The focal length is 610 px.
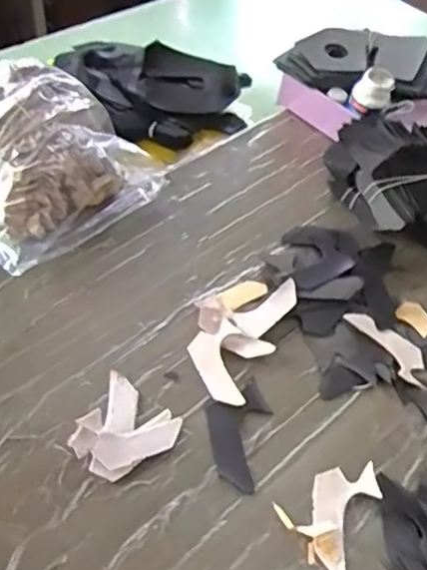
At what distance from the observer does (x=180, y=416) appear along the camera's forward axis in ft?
1.977

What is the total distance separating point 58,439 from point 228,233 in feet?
1.084

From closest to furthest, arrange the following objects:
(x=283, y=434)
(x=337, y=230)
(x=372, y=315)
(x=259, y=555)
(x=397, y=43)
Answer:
(x=259, y=555), (x=283, y=434), (x=372, y=315), (x=337, y=230), (x=397, y=43)

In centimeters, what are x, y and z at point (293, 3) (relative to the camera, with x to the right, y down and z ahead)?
(20.0, -69.8, 147.5)

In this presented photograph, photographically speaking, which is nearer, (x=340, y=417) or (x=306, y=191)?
(x=340, y=417)

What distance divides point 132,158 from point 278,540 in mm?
482

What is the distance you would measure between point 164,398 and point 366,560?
230mm

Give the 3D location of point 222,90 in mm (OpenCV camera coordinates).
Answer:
(16, -324, 992)

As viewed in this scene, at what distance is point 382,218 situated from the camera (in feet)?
2.455

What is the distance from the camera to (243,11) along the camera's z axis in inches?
56.55

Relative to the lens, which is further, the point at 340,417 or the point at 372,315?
the point at 372,315

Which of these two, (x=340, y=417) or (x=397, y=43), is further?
(x=397, y=43)

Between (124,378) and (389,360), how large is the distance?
0.933 feet

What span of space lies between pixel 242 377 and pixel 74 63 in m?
0.647

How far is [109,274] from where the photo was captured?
2.297ft

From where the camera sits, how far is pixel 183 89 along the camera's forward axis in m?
0.972

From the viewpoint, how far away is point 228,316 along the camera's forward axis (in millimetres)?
681

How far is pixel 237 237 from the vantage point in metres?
0.763

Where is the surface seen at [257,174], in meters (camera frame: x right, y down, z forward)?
(0.062, -0.154, 0.838)

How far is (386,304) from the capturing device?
731 millimetres

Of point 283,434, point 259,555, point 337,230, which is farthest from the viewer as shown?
point 337,230

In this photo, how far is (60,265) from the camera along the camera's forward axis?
0.700m

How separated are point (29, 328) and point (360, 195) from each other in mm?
443
